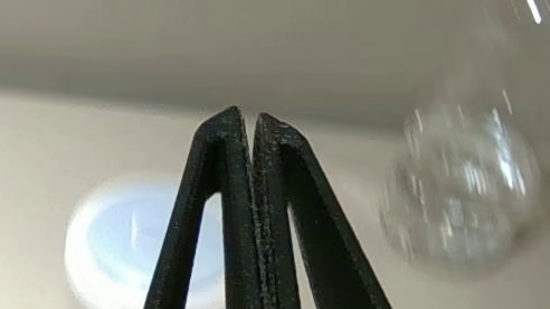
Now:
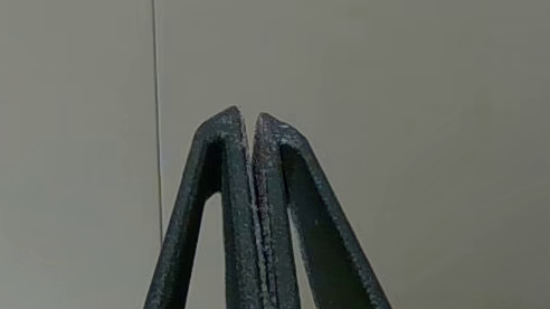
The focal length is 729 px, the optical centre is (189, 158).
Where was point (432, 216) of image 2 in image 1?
out of view
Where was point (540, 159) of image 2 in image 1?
out of view
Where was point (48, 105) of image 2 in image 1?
out of view
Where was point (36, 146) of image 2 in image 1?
out of view
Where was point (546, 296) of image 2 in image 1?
out of view
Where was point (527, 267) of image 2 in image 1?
out of view
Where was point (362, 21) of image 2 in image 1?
out of view
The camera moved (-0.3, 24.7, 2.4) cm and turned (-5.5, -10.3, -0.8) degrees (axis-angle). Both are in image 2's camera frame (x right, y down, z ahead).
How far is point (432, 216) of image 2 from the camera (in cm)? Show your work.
Same point in image 1: out of view, so can't triangulate
Depth ≈ 34.5 cm
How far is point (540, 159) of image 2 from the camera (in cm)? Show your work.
Same point in image 1: out of view, so can't triangulate
Depth ≈ 31.2 cm
